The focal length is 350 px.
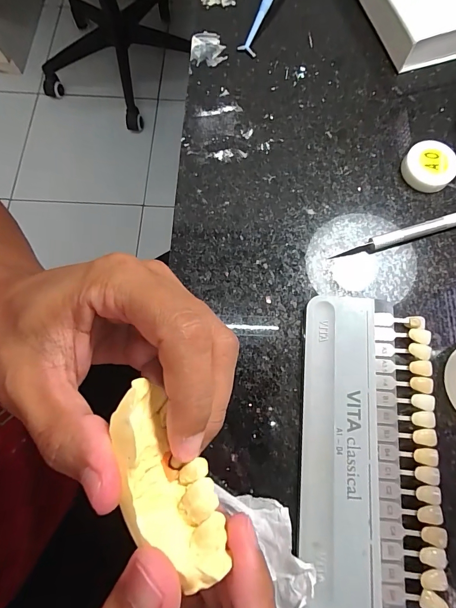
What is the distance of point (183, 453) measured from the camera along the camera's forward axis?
121 millimetres

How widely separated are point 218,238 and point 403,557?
7.34 inches

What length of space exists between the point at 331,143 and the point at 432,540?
0.741 feet

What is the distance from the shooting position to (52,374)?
13.6cm

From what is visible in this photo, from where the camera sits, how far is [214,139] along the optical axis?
0.224 meters

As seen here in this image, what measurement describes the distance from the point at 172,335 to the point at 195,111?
0.598 ft

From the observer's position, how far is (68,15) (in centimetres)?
129.5

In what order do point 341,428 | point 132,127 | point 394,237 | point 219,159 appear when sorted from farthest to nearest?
point 132,127 → point 219,159 → point 394,237 → point 341,428

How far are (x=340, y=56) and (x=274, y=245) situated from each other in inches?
6.16

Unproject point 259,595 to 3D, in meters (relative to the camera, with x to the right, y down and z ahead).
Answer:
(0.010, 0.085, 0.108)

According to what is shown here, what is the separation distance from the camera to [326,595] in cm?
16.2

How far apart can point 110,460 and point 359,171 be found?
0.679 ft

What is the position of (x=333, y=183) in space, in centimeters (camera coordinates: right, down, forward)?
(6.9, -7.9, 21.2)

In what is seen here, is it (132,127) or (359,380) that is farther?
(132,127)

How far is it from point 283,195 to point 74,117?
1315 mm

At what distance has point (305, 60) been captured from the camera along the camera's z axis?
233mm

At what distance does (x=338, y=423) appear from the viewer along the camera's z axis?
0.579 ft

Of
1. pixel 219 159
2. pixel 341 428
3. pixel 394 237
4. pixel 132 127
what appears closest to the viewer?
pixel 341 428

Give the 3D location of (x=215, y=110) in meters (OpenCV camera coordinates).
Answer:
(-0.007, -0.133, 0.228)

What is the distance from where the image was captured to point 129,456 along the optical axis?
0.380 ft

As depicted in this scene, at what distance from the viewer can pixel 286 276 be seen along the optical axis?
0.660ft

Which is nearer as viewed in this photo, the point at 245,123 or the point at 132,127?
the point at 245,123

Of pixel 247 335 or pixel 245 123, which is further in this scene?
pixel 245 123
